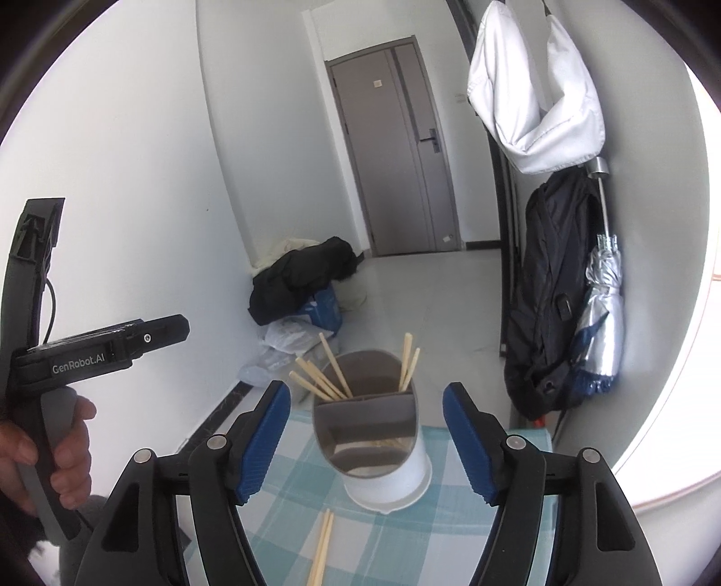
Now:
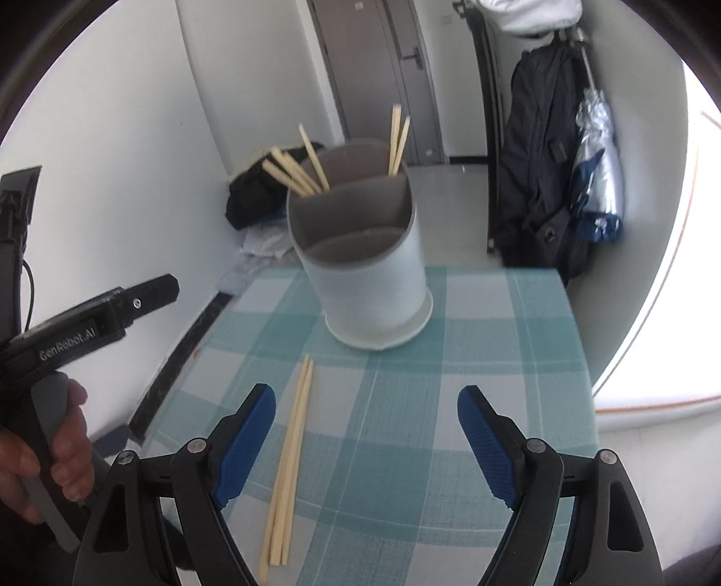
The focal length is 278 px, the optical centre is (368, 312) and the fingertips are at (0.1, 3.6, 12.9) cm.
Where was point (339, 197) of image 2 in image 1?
[356, 407]
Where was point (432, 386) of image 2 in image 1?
[423, 542]
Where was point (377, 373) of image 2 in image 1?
[382, 529]
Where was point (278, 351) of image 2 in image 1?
[304, 499]
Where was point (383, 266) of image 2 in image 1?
[391, 474]
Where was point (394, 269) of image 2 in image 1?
[400, 470]
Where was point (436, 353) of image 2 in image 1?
[429, 516]
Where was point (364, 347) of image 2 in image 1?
[374, 510]
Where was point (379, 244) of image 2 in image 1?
[388, 455]
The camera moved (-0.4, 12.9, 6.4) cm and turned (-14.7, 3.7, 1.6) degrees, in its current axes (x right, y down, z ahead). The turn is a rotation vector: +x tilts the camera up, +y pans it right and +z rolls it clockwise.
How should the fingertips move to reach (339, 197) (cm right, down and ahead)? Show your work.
In image 1: (356, 407)
Lens distortion: too large to triangulate
Depth by eye: about 23.0 cm
Right of the camera: about -2.5 cm
Down from the camera: about -10.2 cm
Offset = (right, down, depth) - fingertips = (-2.5, -10.2, 23.0) - (0.1, 3.6, 12.9) = (-2.6, -13.8, 10.1) cm
Is that point where the fingertips would close? no
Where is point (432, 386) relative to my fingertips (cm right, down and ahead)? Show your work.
In image 1: (423, 542)
Lens distortion: too large to triangulate
Depth by eye: about 23.0 cm
Right of the camera: about 5.5 cm
Down from the camera: about 6.3 cm
Offset = (right, down, depth) - fingertips = (5.5, 6.3, 23.0) - (0.1, 3.6, 12.9) = (5.4, 2.7, 10.1) cm
Is that point where the fingertips would close? no
